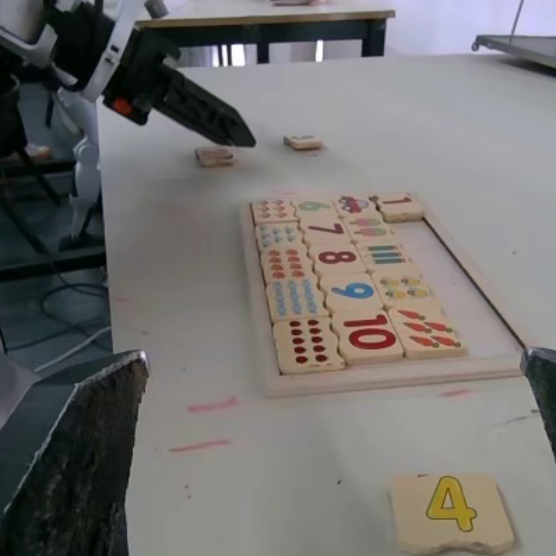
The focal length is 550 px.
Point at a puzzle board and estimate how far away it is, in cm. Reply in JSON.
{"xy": [403, 310], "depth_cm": 26.9}
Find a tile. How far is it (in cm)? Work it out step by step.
Position in the image: (443, 510)
Endpoints: (393, 514), (506, 514)
Apparent span = 506 - 393 = 113 px
True span ~ 3.6 cm
Distance from the camera = focal length * true span / apparent span = 550 * 3.6 / 113 = 17.5 cm
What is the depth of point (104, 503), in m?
0.080
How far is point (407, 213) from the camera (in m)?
0.359
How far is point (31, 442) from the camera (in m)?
0.064
